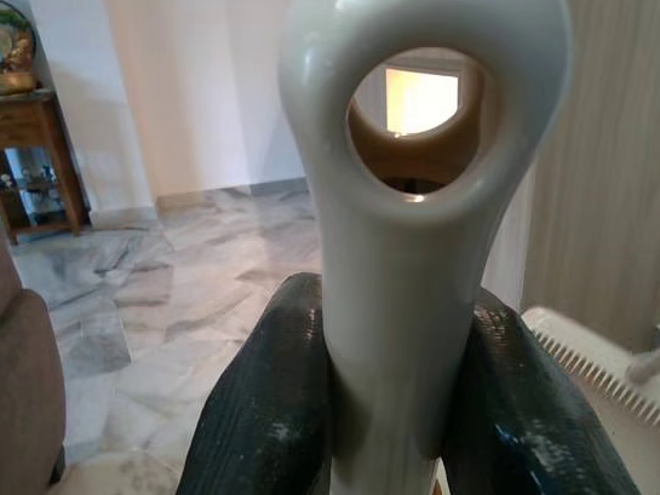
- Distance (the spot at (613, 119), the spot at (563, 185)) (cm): 16.1
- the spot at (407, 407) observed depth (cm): 6.8
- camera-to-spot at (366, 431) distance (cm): 7.2
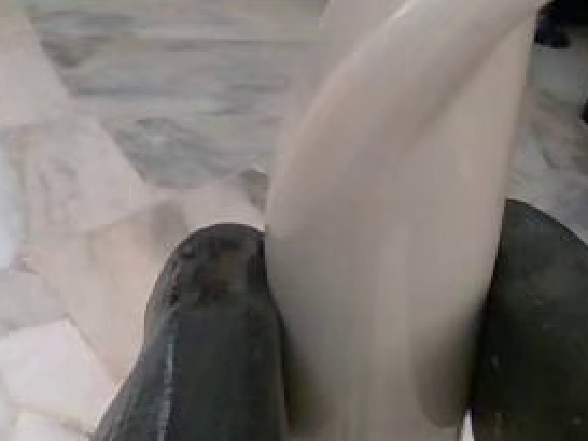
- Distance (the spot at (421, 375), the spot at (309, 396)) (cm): 1.2
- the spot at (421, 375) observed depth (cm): 8.2
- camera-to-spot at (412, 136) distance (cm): 6.6
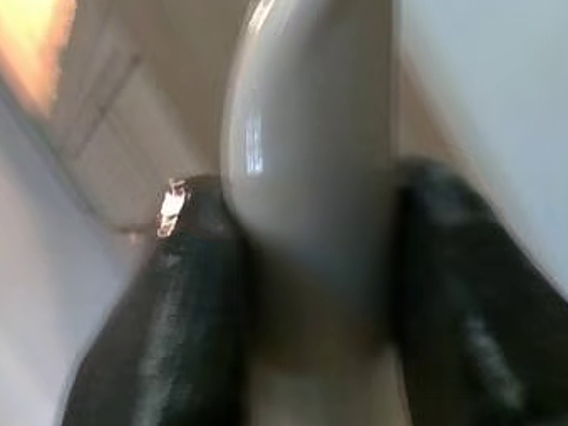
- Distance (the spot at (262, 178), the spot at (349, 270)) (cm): 1.6
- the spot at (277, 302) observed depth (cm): 8.3
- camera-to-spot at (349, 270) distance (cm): 8.2
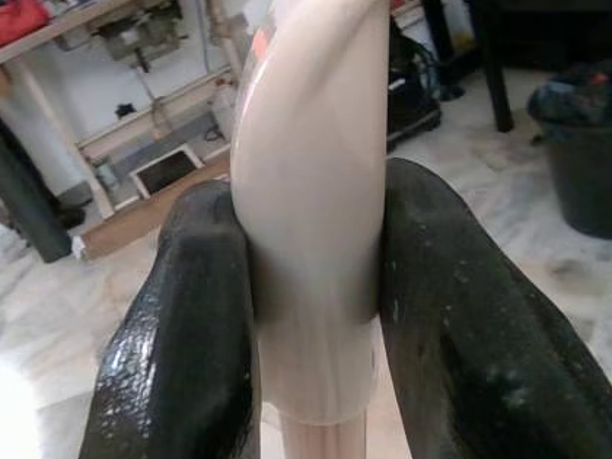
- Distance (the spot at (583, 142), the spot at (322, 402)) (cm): 112.7
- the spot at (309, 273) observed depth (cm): 8.2
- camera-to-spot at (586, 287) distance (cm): 112.3
